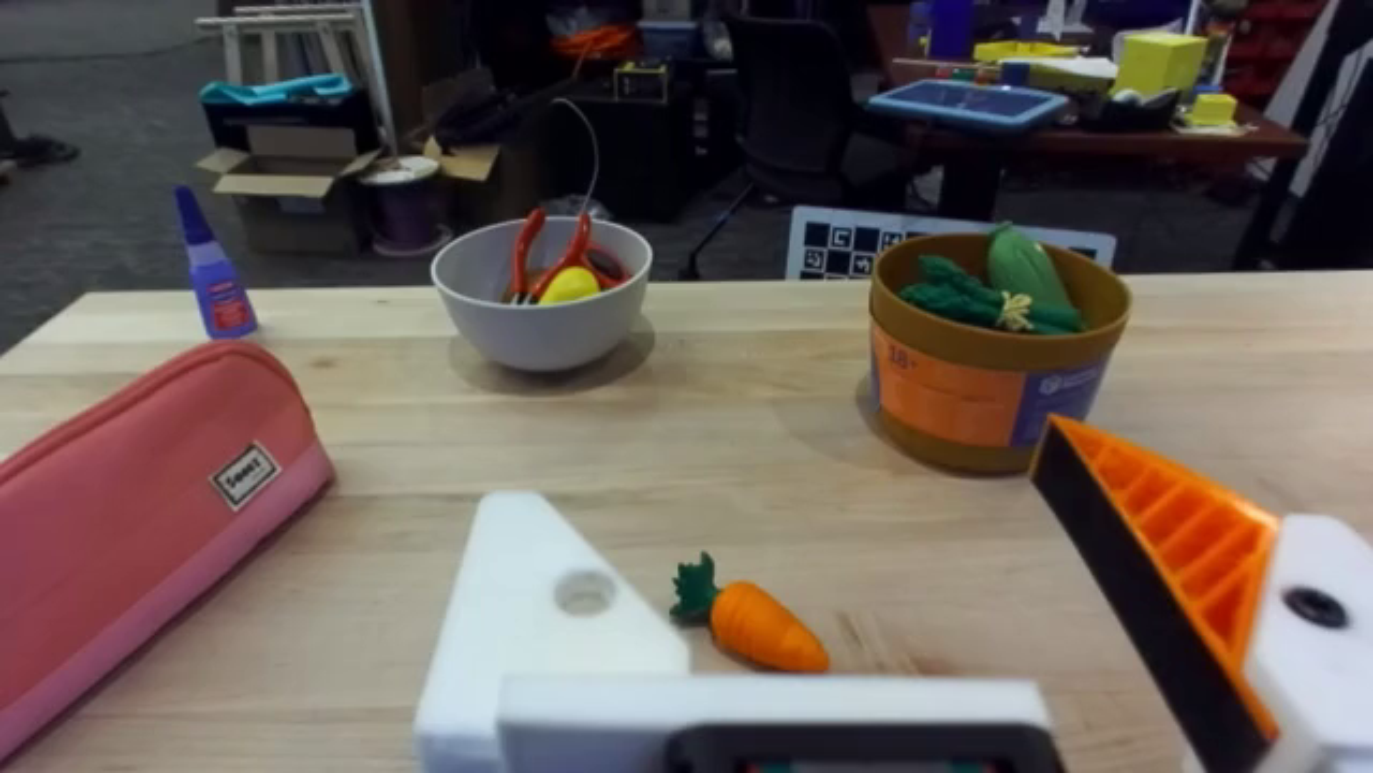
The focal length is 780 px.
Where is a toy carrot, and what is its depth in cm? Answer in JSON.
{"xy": [760, 632], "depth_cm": 32.4}
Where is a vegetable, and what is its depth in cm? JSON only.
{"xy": [1022, 271], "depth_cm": 47.0}
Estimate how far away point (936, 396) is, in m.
0.43
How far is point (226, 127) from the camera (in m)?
3.06
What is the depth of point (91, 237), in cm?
319.7
